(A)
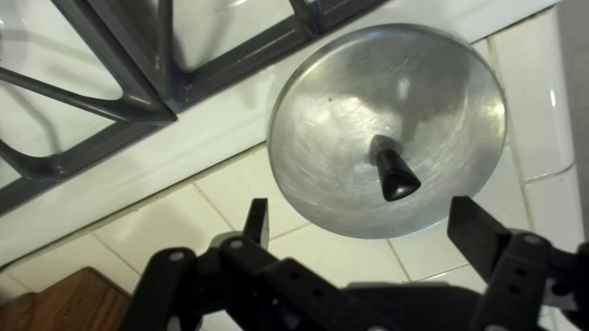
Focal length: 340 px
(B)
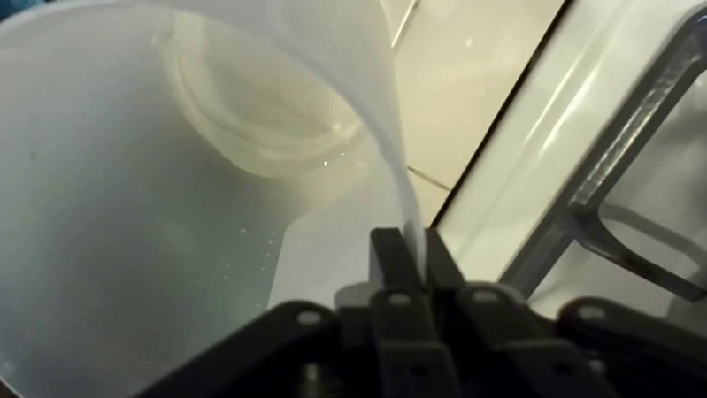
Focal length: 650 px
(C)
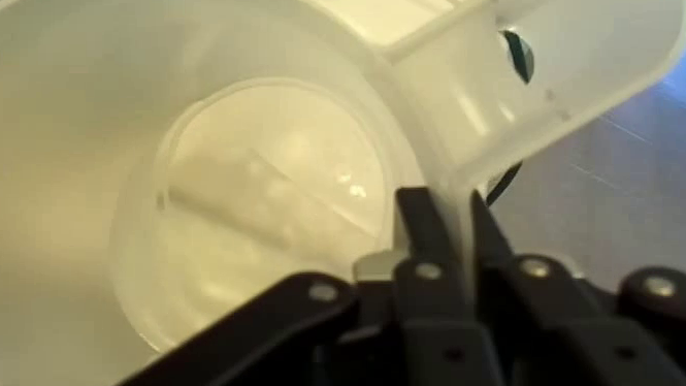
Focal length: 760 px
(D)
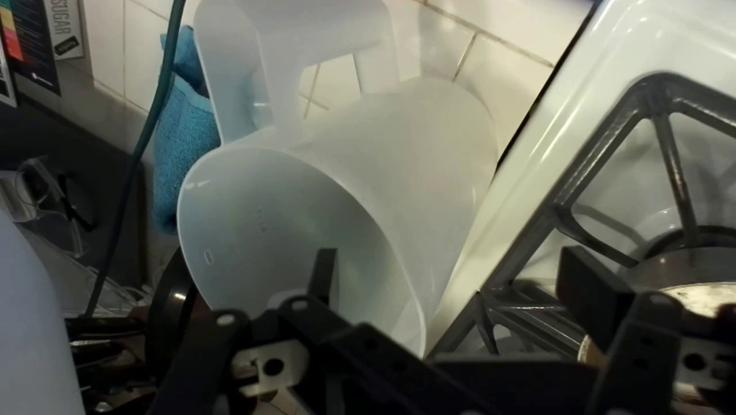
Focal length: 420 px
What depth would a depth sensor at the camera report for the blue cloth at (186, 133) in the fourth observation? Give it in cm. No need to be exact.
34 centimetres
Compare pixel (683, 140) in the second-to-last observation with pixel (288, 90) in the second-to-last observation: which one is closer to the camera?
Pixel (288, 90) in the second-to-last observation
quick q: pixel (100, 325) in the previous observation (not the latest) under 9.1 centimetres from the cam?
No
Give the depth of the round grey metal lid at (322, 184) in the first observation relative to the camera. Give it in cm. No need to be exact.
23 centimetres
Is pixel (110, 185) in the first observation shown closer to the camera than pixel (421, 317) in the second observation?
No
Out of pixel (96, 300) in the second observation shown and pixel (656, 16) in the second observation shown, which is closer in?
Pixel (96, 300) in the second observation shown
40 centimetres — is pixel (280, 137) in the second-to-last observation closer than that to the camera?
Yes
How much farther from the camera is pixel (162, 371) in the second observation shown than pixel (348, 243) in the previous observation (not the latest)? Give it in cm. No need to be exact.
3 centimetres
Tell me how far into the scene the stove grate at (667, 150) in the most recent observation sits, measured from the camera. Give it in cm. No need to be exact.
26 centimetres
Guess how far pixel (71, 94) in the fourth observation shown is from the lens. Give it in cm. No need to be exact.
52 centimetres
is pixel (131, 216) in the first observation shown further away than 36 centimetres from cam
No
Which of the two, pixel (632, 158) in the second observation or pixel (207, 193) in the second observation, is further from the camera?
Pixel (632, 158) in the second observation
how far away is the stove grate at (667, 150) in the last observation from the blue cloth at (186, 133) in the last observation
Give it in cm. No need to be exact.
34 centimetres
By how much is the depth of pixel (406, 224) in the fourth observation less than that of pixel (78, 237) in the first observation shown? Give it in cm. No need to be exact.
14 centimetres
